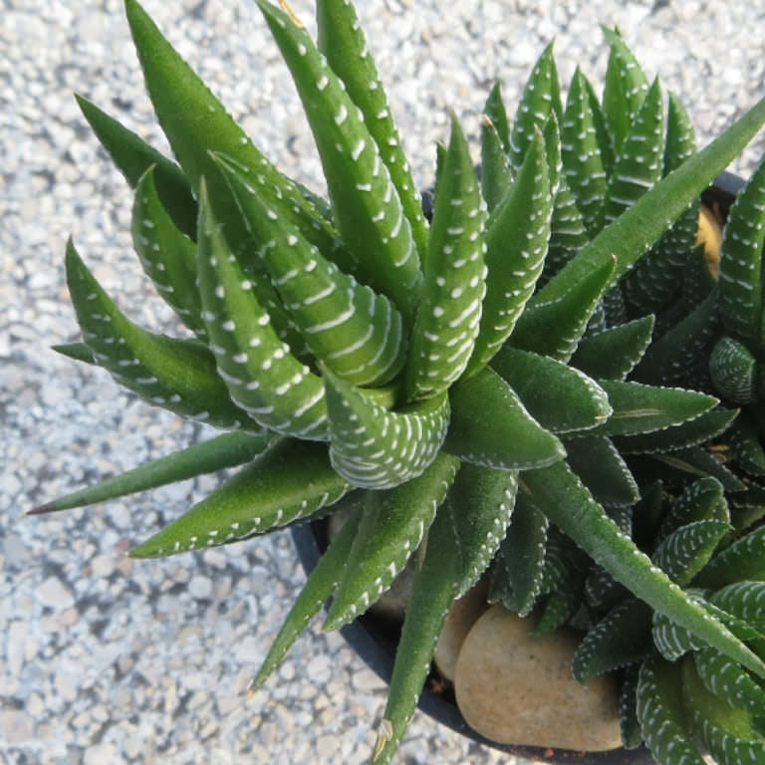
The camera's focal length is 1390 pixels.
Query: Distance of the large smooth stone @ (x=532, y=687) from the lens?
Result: approximately 285 millimetres
